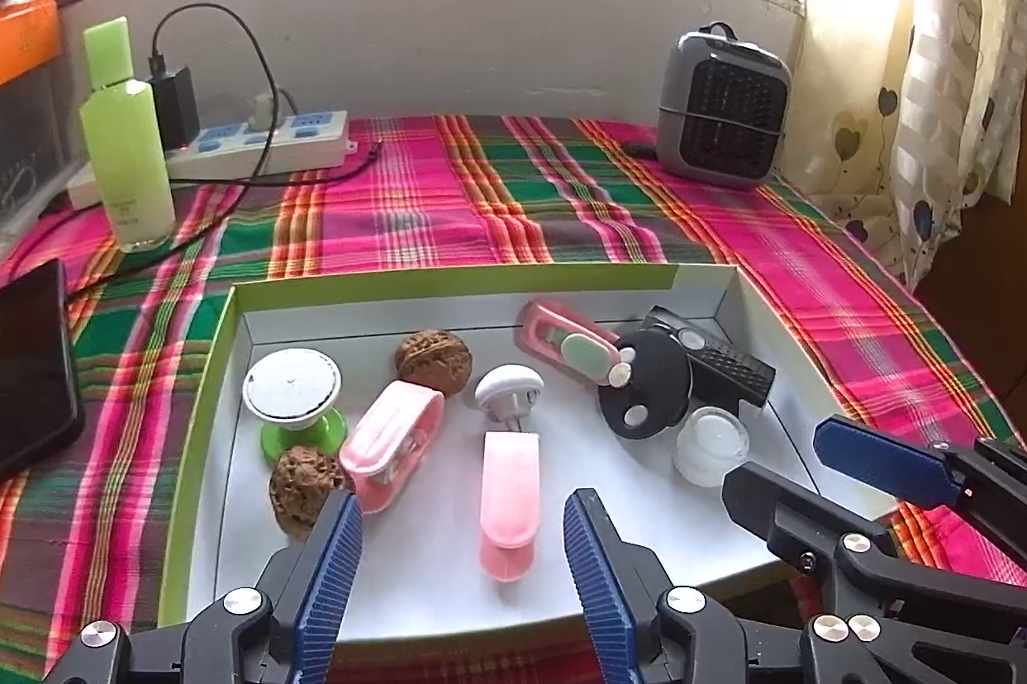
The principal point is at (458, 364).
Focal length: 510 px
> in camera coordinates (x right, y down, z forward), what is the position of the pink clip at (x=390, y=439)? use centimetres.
(-2.3, 2.1, 16.2)
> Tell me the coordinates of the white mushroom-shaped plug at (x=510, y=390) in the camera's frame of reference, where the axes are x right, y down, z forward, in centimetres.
(1.7, 0.6, 18.2)
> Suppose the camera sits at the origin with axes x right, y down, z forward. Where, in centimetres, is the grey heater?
(21.4, -22.7, 32.7)
